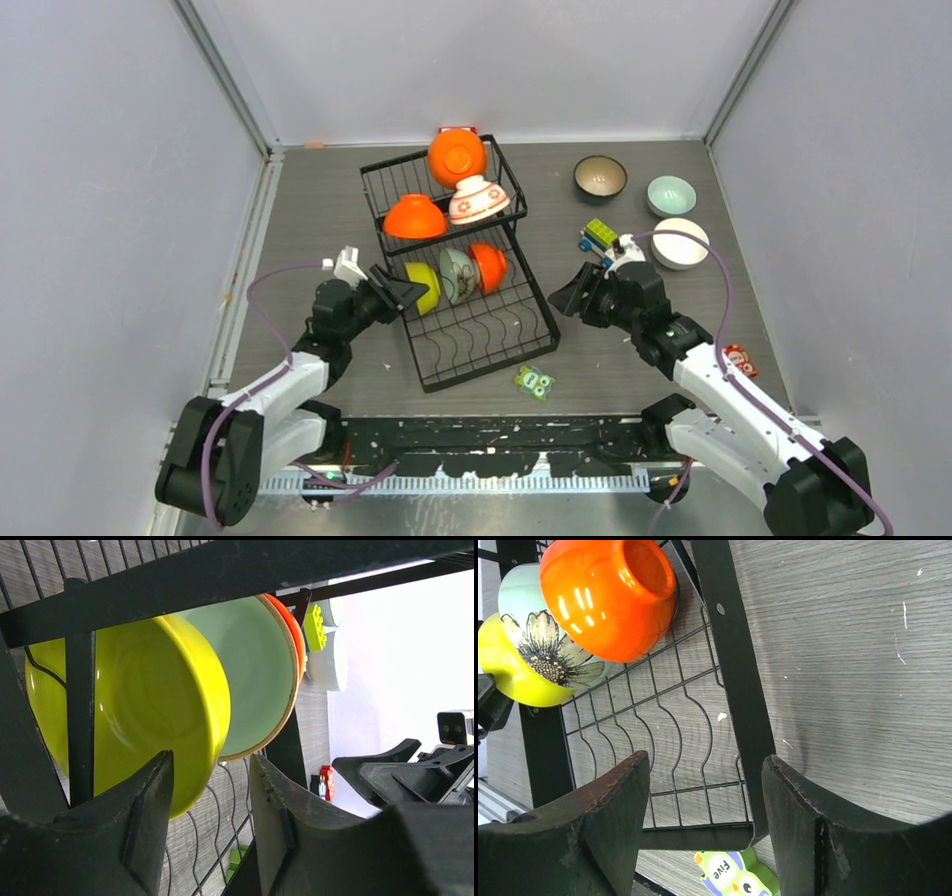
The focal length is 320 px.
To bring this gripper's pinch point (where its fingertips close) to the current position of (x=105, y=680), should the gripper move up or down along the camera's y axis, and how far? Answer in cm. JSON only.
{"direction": "up", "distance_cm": 3.9}

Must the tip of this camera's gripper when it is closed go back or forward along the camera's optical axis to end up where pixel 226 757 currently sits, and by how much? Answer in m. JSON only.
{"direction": "forward", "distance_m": 0.068}

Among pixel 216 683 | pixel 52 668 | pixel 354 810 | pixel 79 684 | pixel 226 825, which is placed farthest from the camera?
pixel 354 810

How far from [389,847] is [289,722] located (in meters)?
0.338

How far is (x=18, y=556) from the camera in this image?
16.7 cm

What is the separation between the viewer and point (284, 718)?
0.654ft

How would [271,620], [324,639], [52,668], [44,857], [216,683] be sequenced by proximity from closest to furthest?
[44,857] → [216,683] → [52,668] → [271,620] → [324,639]

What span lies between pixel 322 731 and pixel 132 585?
719 mm

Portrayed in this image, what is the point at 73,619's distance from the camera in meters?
0.088

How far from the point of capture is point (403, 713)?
75.7 cm

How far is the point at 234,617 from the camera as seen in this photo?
19.3cm

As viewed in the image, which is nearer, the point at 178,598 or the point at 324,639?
the point at 178,598

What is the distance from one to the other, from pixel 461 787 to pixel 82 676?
0.380m

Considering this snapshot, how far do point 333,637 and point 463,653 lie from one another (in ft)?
1.037

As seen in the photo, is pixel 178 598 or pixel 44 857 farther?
pixel 178 598

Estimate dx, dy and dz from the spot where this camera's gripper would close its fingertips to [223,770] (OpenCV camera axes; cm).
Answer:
(-0.2, 3.8, 20.2)

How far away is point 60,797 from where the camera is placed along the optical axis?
0.116 m

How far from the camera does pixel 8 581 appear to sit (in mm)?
162

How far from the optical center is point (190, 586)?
69 mm

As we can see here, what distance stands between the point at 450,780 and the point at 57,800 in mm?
370

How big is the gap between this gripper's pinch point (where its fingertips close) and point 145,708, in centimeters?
4.8

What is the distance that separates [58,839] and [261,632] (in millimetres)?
170

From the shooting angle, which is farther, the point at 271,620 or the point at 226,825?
the point at 226,825

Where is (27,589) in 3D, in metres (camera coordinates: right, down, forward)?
(-0.118, -0.072, 0.171)

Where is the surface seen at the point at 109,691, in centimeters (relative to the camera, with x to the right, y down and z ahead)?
(-6.9, -1.4, 17.0)

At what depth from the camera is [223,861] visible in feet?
1.077

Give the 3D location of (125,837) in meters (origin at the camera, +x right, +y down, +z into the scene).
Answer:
(-0.023, 0.025, 0.065)
